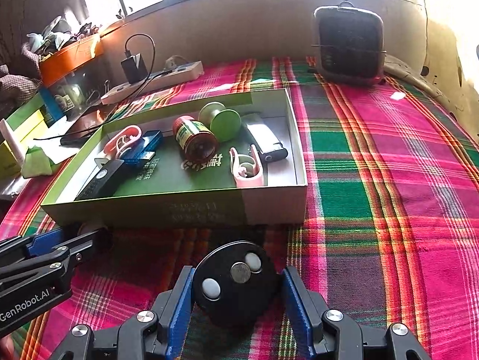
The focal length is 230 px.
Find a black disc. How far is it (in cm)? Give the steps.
Location: (235, 285)
Edges: (205, 311), (268, 255)
Size in pixels = √((268 − 205)² + (311 − 255)²) = 84 px
Physical size ≈ 4.3 cm
Depth = focal length × physical size ÷ size in pixels = 230 × 4.3 ÷ 84 = 11.8 cm
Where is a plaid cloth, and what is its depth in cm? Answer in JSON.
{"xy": [406, 225], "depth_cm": 12.9}
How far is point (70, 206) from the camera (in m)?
0.157
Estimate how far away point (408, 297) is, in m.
0.101
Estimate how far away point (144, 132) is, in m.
0.259
